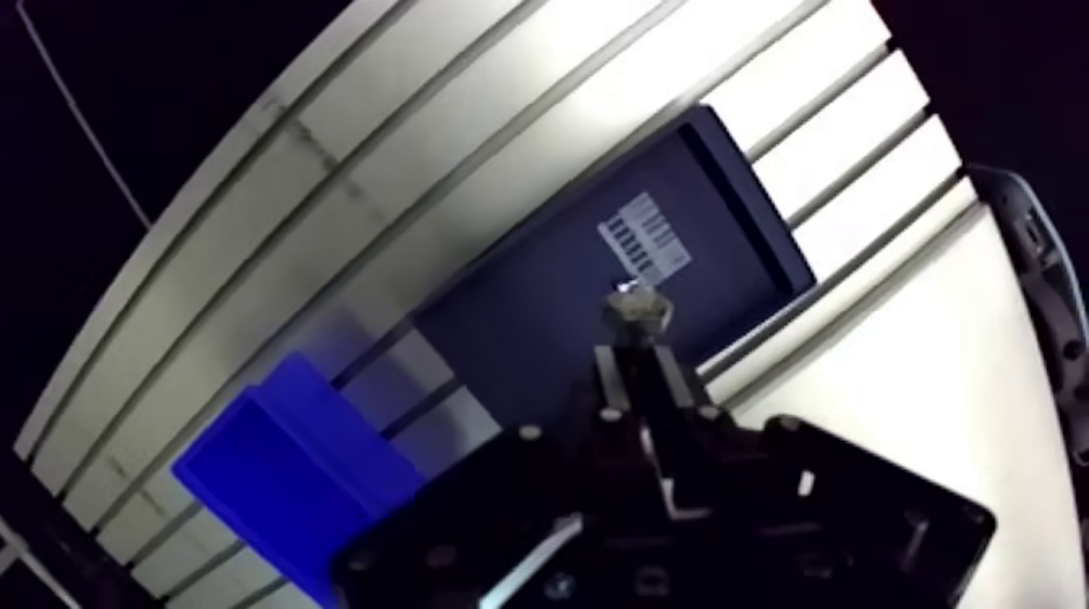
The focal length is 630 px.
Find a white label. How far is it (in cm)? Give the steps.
Location: (637, 234)
Endpoints: (621, 209), (669, 276)
Apparent size = sqrt((669 - 621)**2 + (276 - 209)**2) = 82 px
Actual size ~ 5.0 cm
Distance from the camera = focal length * actual size / apparent size = 630 * 5.0 / 82 = 38.4 cm
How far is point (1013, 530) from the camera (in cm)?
41.2
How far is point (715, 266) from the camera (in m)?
0.362
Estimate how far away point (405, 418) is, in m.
0.419
